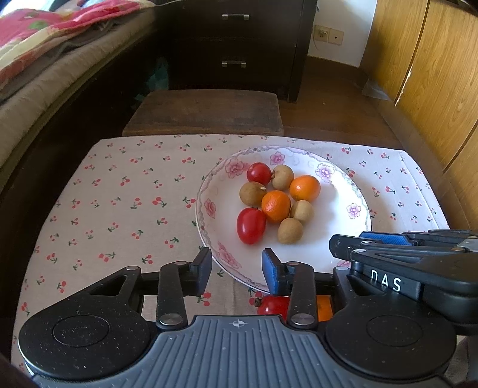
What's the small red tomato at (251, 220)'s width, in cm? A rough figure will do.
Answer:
3 centimetres
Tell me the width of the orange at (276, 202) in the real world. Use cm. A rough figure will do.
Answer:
3 centimetres
